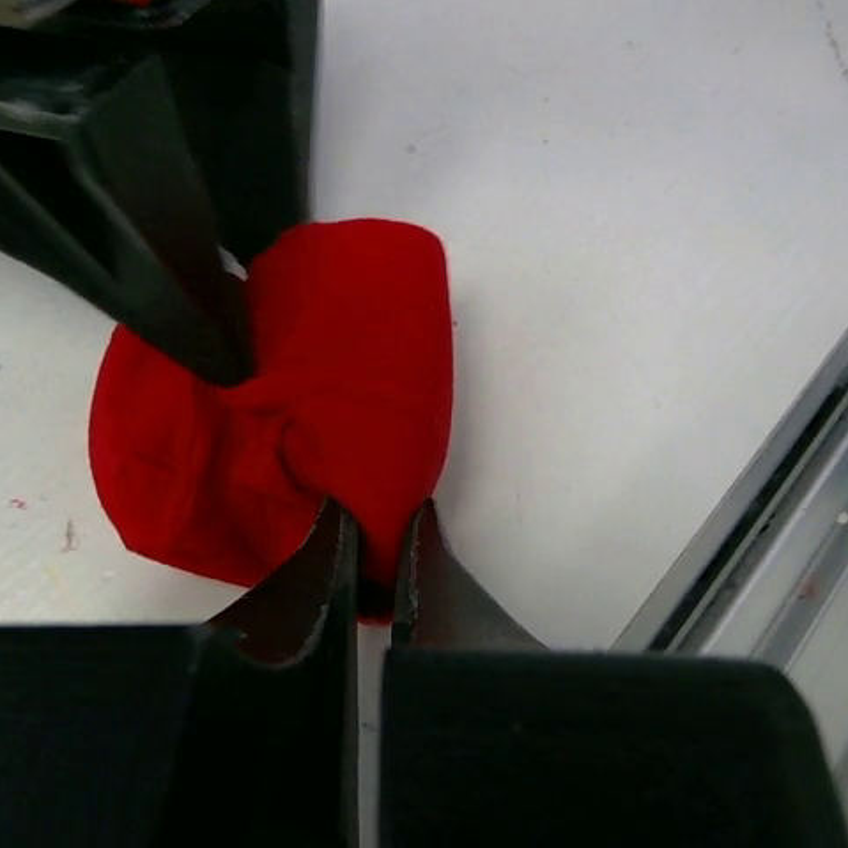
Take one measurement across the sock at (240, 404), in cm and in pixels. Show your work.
Real size ≈ 7.9 cm
Edge pixels: (92, 404), (452, 404)
Apparent size = 452 - 92 = 360 px
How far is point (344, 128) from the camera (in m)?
0.22
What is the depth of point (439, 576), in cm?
9.7
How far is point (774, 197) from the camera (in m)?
0.23
